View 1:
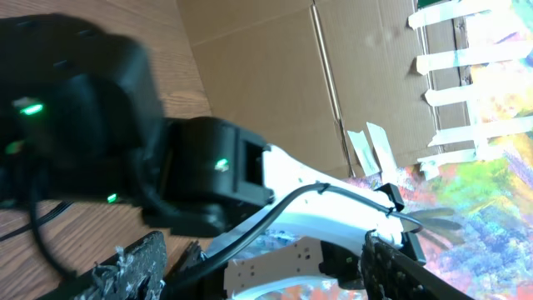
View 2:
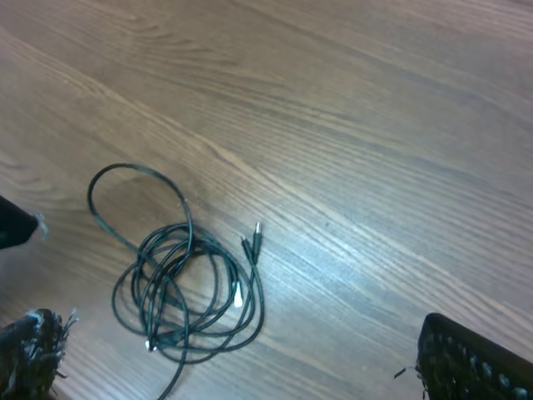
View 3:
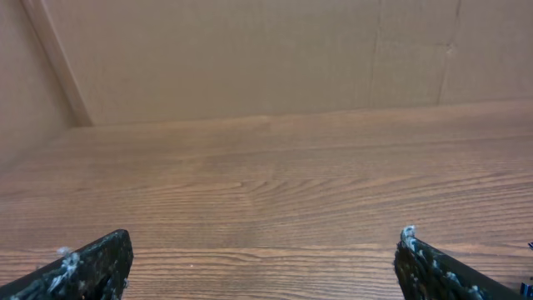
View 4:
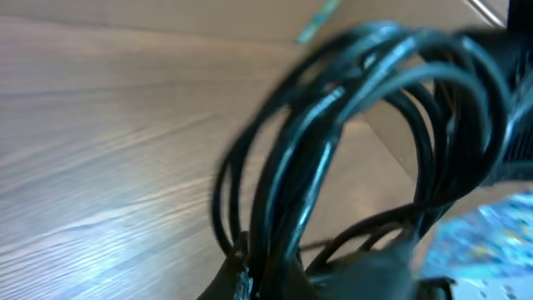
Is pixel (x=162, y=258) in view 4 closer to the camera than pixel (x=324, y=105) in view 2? Yep
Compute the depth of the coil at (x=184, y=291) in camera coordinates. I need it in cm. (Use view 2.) 43.6cm
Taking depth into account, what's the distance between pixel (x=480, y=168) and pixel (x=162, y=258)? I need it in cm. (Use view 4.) 37.7cm
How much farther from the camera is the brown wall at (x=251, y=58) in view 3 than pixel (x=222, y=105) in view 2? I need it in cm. 7.6cm
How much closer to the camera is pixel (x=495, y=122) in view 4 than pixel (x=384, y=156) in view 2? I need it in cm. 36.0cm
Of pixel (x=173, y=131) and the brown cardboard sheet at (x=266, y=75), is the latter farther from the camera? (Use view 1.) Yep
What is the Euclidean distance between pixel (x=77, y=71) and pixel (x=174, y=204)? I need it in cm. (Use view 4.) 28.4cm
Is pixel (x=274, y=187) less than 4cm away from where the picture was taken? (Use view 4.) Nope
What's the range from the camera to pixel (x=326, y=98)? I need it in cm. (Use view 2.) 48.8cm
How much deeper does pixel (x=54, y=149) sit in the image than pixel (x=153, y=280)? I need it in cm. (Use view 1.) 5.3cm
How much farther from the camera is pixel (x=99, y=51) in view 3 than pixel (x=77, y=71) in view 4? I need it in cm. 13.3cm
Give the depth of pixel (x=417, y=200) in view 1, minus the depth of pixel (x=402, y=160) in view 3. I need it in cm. 57.9cm
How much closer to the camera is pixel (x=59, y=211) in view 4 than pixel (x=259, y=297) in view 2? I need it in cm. 9.5cm
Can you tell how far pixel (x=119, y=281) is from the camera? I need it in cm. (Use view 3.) 8.8cm
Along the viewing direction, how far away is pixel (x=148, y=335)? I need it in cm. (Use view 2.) 42.1cm
